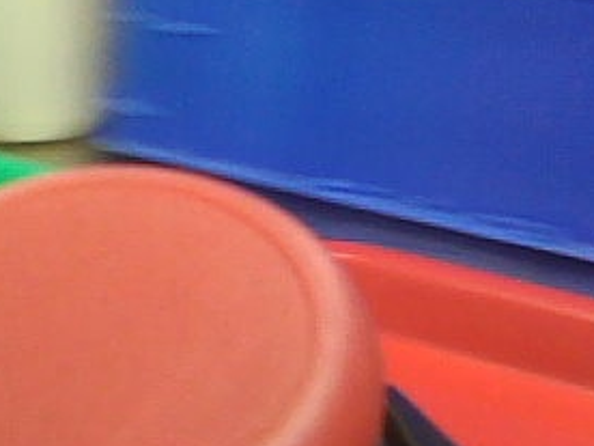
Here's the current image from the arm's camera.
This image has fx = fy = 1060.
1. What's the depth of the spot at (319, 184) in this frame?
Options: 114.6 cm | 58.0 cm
58.0 cm
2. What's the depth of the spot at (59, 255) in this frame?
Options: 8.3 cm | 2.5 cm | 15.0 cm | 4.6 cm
8.3 cm
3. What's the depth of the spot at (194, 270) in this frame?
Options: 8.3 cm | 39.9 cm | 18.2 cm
8.3 cm
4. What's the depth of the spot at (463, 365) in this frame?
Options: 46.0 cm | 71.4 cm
46.0 cm
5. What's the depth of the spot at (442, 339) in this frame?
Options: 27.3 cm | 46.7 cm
46.7 cm
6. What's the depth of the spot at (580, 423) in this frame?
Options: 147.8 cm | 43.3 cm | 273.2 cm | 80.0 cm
43.3 cm
